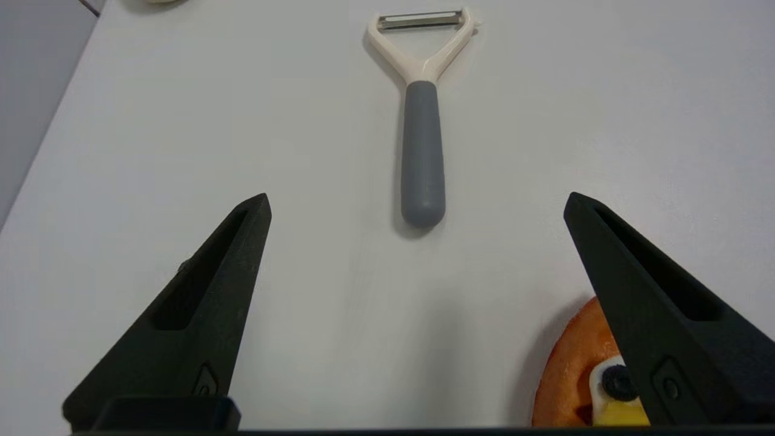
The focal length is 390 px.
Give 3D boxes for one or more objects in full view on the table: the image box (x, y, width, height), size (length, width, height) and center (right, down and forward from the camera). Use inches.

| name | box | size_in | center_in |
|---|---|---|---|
| gray handled vegetable peeler | [368, 8, 110, 220] | [5.3, 2.4, 0.9] | [0.7, -2.3, 8.9] |

